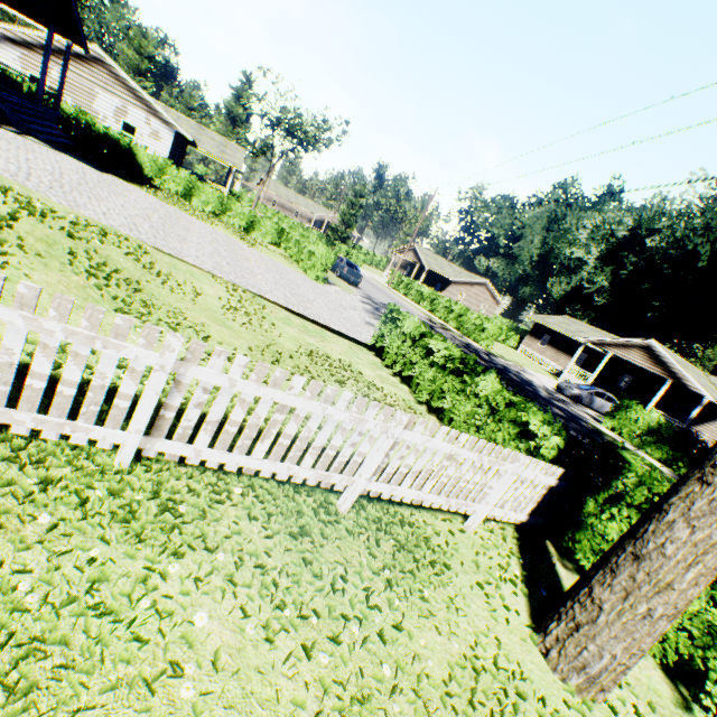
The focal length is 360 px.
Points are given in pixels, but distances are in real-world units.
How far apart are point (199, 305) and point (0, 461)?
18.2 feet

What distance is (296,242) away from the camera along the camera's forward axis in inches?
1001

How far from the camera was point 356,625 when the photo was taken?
10.5 feet

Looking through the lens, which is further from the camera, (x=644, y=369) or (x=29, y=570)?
(x=644, y=369)

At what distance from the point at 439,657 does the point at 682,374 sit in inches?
1321

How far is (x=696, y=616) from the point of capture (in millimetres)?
4578

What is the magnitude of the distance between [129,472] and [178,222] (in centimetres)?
1449

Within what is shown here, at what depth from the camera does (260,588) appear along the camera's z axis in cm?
295

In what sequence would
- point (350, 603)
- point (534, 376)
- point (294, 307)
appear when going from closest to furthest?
point (350, 603), point (294, 307), point (534, 376)

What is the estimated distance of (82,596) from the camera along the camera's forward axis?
223 cm

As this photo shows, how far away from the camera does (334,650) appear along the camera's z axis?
114 inches

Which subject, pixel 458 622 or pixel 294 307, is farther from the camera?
pixel 294 307

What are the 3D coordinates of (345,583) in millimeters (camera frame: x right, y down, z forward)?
(-126, 2193, 3500)

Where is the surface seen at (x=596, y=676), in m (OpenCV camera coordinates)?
(2.49, 3.32, 3.75)

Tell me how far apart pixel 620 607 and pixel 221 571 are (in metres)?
3.93

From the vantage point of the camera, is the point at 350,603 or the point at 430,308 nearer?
the point at 350,603

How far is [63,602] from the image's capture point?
2139mm

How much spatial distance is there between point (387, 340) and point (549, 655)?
30.5ft

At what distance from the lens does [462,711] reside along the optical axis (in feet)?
10.0

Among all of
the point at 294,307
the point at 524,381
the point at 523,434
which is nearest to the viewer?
the point at 523,434

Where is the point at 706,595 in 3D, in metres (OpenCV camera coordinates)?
(4.38, 2.98, 4.52)

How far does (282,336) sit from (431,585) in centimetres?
675

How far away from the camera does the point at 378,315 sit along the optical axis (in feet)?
69.1
